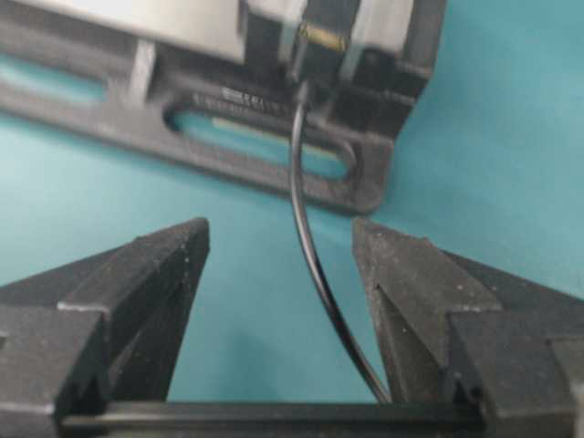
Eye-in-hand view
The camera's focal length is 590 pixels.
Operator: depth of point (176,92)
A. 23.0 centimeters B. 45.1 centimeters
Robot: A
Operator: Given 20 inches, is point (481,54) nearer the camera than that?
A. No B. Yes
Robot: B
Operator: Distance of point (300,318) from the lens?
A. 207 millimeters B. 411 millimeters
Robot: A
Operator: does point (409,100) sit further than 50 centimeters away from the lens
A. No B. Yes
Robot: A
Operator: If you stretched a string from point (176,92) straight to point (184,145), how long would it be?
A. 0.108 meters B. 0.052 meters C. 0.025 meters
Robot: C
